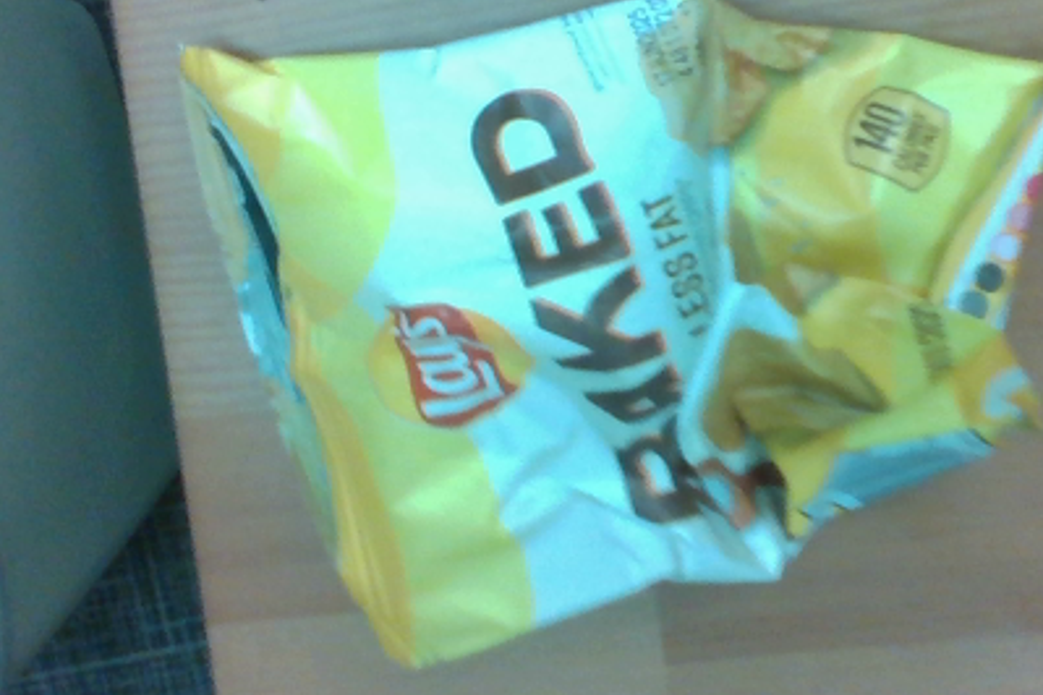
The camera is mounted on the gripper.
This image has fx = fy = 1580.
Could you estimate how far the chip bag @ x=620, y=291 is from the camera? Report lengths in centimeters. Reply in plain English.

Seen from the camera, the chip bag @ x=620, y=291 lies at a depth of 28.7 centimeters.

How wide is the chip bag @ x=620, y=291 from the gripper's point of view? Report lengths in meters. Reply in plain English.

The physical width of the chip bag @ x=620, y=291 comes out to 0.141 meters.

